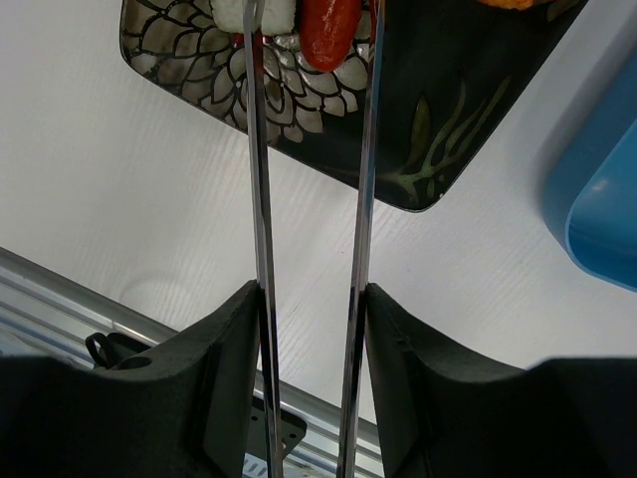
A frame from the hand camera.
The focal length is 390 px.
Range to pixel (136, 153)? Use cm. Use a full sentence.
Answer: Pixel (136, 153) appears at a camera distance of 25.5 centimetres.
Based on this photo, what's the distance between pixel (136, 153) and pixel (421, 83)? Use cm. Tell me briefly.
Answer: Straight-line distance, pixel (136, 153) to pixel (421, 83): 18.4 centimetres.
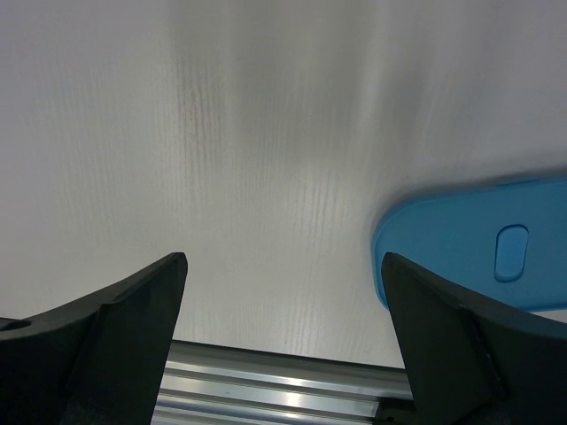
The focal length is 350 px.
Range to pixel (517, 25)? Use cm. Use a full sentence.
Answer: Pixel (517, 25) appears at a camera distance of 18.5 centimetres.
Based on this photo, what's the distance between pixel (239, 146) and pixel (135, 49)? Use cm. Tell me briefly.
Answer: Straight-line distance, pixel (239, 146) to pixel (135, 49): 8.4 centimetres.
